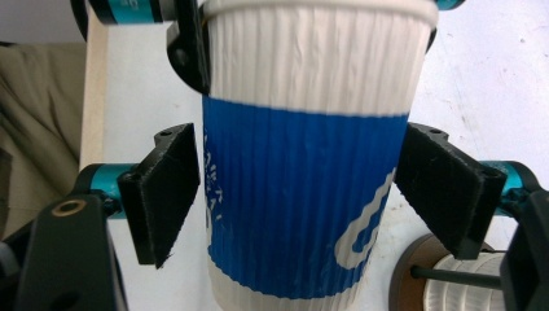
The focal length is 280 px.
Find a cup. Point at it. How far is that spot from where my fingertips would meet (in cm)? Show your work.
Where the fingertips would meet: pixel (296, 171), depth ~ 11.2 cm
Cup: pixel (304, 195), depth ~ 6.3 cm
Ahead = object depth - fingertip depth = 6.3 - 11.2 = -4.9 cm
Right of the fingertips ~ -0.2 cm
Down from the fingertips ~ 0.2 cm
Total distance = sqrt(ahead**2 + right**2 + down**2) = sqrt((-4.9)**2 + (-0.2)**2 + 0.2**2) = 4.9 cm
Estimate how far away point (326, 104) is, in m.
0.056
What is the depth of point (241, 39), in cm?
6.1
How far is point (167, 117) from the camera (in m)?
0.192
